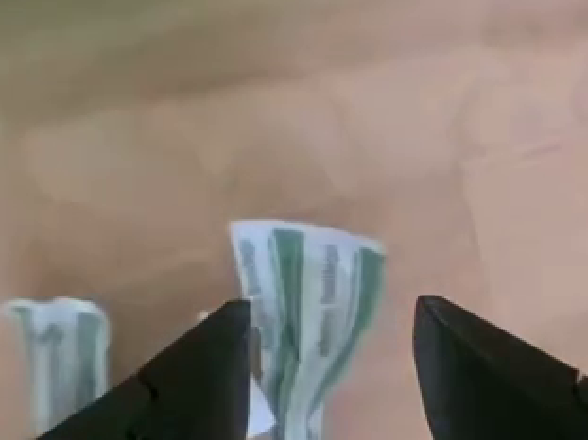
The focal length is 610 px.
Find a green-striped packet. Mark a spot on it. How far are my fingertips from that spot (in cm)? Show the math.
Where the fingertips would meet: pixel (334, 320), depth: about 10.9 cm
Green-striped packet: pixel (65, 323), depth: about 13.5 cm
Ahead = object depth - fingertip depth = 13.5 - 10.9 = 2.6 cm
Right of the fingertips: about -5.7 cm
Down from the fingertips: about 0.5 cm
Straight-line distance = sqrt(ahead^2 + right^2 + down^2) = sqrt(2.6^2 + (-5.7)^2 + 0.5^2) = 6.3 cm
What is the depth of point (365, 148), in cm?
14.0
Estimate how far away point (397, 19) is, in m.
0.136
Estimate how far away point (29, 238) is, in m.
0.133
